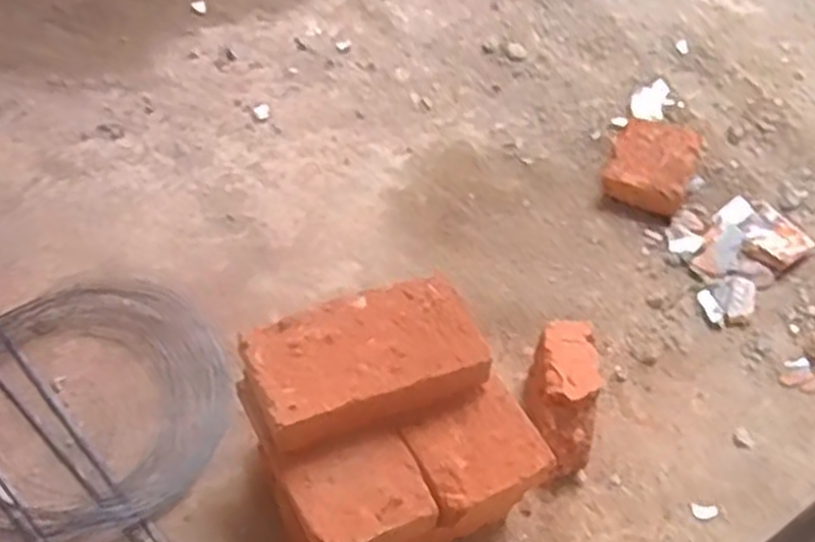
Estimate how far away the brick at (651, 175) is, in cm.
103.0
